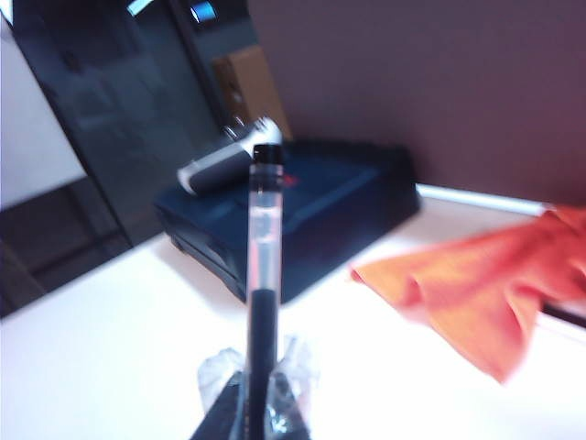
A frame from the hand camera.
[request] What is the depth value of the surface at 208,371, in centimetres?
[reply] 10.3 cm
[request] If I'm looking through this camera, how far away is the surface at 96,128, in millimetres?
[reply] 2454 mm
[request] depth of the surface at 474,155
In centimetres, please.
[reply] 47.1 cm
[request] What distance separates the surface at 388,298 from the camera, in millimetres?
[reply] 411 mm
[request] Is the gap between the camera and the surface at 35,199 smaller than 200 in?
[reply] yes
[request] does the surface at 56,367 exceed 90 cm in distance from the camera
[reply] no
